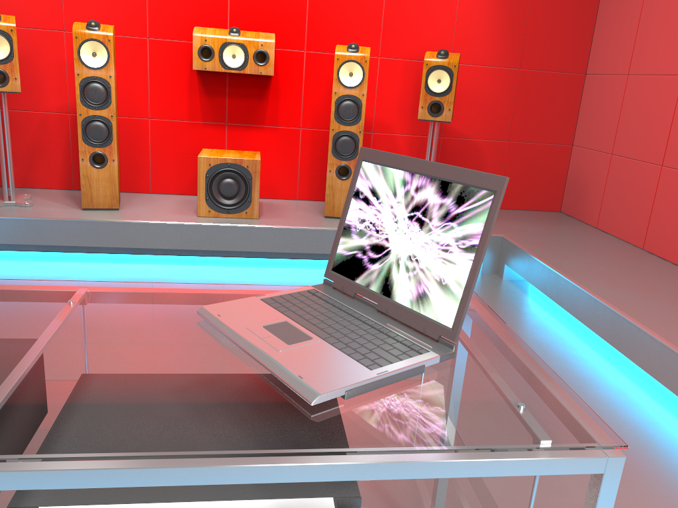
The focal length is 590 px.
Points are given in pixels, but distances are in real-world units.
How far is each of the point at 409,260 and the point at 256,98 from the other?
10.4 feet

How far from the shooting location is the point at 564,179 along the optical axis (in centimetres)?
438

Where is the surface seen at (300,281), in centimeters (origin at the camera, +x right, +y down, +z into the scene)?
(-21, 15, 327)

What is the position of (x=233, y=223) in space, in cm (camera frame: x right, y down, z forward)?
(-61, -18, 340)

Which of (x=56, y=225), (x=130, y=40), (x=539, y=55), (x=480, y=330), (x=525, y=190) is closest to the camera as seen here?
(x=480, y=330)

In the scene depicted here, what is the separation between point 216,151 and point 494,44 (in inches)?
80.1

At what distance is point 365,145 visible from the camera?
4.10 meters

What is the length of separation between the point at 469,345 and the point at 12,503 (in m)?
0.68

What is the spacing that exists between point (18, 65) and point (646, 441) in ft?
11.4

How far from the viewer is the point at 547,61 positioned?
13.5 ft

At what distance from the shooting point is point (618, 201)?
376cm

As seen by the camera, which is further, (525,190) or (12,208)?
(525,190)

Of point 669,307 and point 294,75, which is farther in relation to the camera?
point 294,75

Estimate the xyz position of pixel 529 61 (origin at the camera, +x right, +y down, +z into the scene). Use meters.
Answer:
(1.32, -1.34, 4.09)

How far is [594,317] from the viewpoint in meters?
2.60

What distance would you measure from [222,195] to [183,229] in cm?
32

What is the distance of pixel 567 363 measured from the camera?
2515mm

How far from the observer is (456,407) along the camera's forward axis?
78cm

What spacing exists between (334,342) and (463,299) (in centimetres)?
21

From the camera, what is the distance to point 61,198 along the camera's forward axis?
369 centimetres

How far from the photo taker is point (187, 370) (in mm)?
822

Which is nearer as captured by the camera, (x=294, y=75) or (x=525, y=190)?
(x=294, y=75)

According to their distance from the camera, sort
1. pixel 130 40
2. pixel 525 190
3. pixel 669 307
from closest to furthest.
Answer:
pixel 669 307 → pixel 130 40 → pixel 525 190
